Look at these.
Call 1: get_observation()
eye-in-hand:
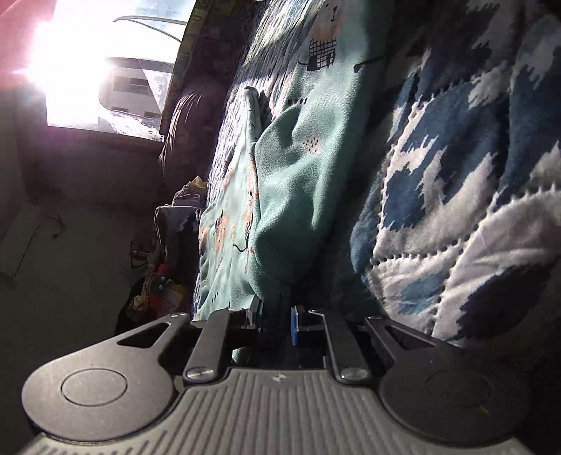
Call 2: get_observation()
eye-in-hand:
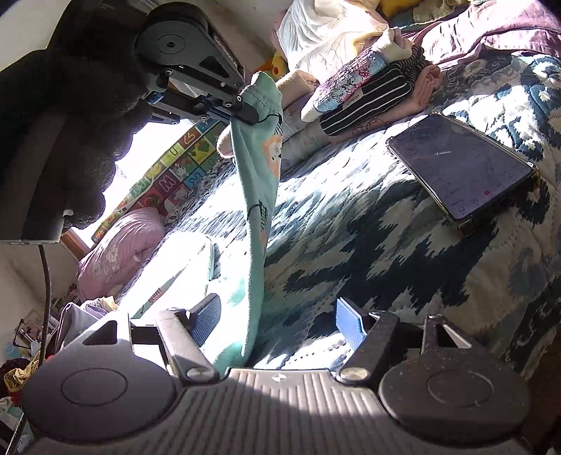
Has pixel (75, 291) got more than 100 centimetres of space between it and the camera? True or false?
true
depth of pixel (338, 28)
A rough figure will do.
about 58 centimetres
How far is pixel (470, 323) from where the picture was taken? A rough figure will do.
about 9 centimetres
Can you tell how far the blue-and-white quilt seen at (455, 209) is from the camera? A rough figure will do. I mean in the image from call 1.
about 6 centimetres
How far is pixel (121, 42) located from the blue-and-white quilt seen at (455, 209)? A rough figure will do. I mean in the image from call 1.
about 218 centimetres
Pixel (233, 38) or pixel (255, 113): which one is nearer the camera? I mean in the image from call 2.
pixel (255, 113)
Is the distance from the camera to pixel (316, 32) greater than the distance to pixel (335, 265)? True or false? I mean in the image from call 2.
true
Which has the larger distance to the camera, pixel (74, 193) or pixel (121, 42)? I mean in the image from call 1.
pixel (74, 193)
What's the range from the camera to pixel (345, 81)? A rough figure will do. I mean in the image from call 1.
about 11 centimetres
